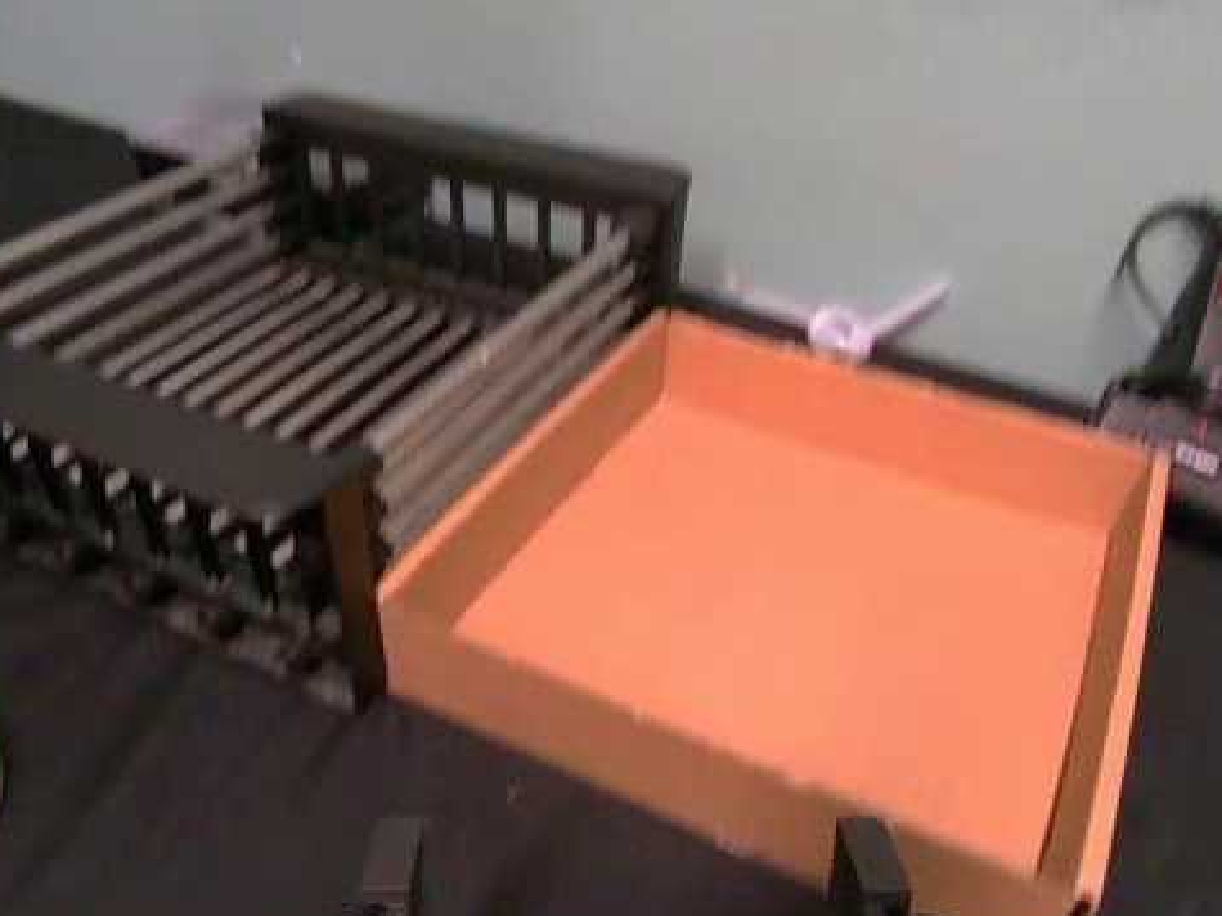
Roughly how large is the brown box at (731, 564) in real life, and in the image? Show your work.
Physical size ≈ 20.1 cm
Edge pixels: (495, 466), (1129, 731)
Size in the image = √((1129 - 495)² + (731 - 466)²) = 687 px
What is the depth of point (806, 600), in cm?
34.9
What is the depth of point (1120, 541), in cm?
35.3
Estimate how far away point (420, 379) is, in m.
0.441
